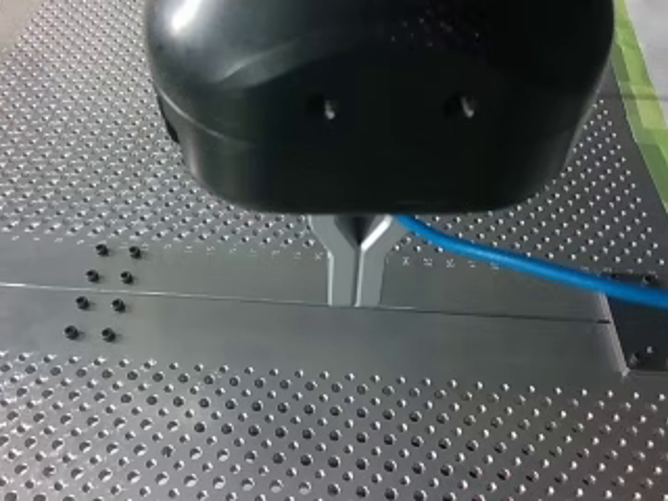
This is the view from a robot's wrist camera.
1. Report the depth value at the surface at (63, 122). Use cm. Roughly is fine. Don't use digits.
Sixty-nine centimetres
2. Judging by depth only, is the surface at (616, 274) nearer to the viewer than the surface at (395, 428)?
Nope
3. Tell me the distance between the camera and the surface at (504, 272). Use cm. Roughly is fine. Don't use digits.
Fifty-eight centimetres
4. The surface at (393, 456) is how far from the camera, in cm? Roughly is fine. Don't use digits.
Forty-six centimetres
5. Which one is closer to the lens, the surface at (577, 213) or the surface at (65, 322), in this image?
The surface at (65, 322)
6. what's the real distance the surface at (395, 428) to the surface at (577, 213)
Use cm. Roughly is fine. Don't use digits.
Thirty centimetres
7. Judging from the image, how far is the surface at (65, 322) from the surface at (63, 122), in cm? Roughly is fine. Don't use digits.
Twenty-seven centimetres
